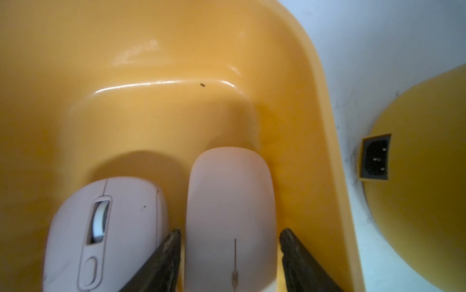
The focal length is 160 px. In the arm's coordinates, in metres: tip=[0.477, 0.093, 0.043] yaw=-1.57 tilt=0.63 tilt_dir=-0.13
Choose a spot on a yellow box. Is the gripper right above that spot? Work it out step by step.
Yellow box: pixel (315, 126)
Spot straight below the gripper: (232, 237)
Gap right in the picture ≈ 0.034 m
Gap up in the picture ≈ 0.055 m
Picture right, in the arm's axes = (cos(yaw), sin(yaw)) = (cos(-1.57), sin(-1.57)) = (0.001, -1.000)
Picture up, in the arm's axes = (-sin(yaw), cos(yaw)) = (1.000, 0.001)
Move = gap right · picture right + gap up · picture up = 0.034 · (0.001, -1.000) + 0.055 · (1.000, 0.001) = (0.055, -0.034) m
Goal = tip + move = (0.477, 0.093) + (0.055, -0.034) = (0.532, 0.059) m
Length of the move = √(0.055² + (-0.034)²) = 0.065 m
Lined up (within 0.02 m)? 0.065 ≥ 0.02, so no
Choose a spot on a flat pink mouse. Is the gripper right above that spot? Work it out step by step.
Flat pink mouse: pixel (229, 192)
Spot straight below the gripper: (232, 237)
Gap right in the picture ≈ -0.002 m
Gap up in the picture ≈ 0.024 m
Picture right, in the arm's axes = (cos(yaw), sin(yaw)) = (cos(-1.57), sin(-1.57)) = (0.001, -1.000)
Picture up, in the arm's axes = (-sin(yaw), cos(yaw)) = (1.000, 0.001)
Move = gap right · picture right + gap up · picture up = -0.002 · (0.001, -1.000) + 0.024 · (1.000, 0.001) = (0.024, 0.002) m
Goal = tip + move = (0.477, 0.093) + (0.024, 0.002) = (0.501, 0.095) m
Length of the move = √(0.024² + 0.002²) = 0.024 m
Lined up (within 0.02 m)? 0.024 ≥ 0.02, so no
